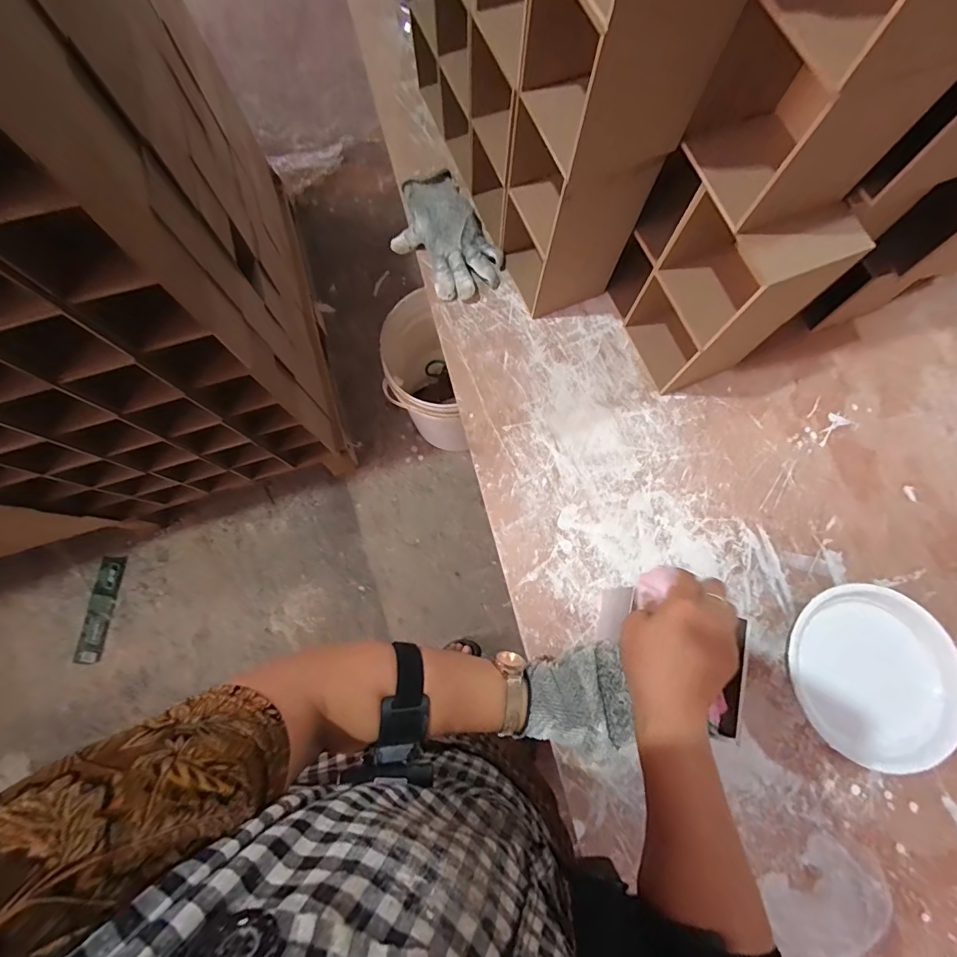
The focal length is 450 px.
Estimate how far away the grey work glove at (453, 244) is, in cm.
61.9
